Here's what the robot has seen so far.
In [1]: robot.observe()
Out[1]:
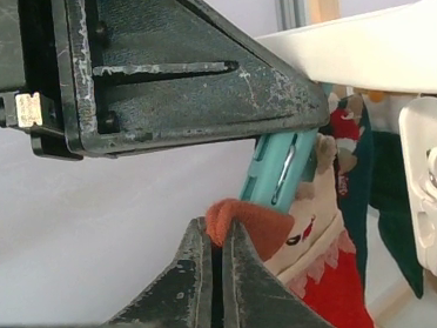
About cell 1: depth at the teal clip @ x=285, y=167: 0.17 metres
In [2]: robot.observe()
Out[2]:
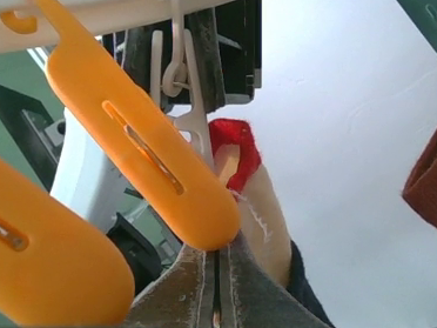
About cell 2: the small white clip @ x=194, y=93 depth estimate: 0.16 metres
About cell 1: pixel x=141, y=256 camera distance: 0.76 metres
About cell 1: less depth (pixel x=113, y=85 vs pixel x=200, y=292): pixel x=200, y=292
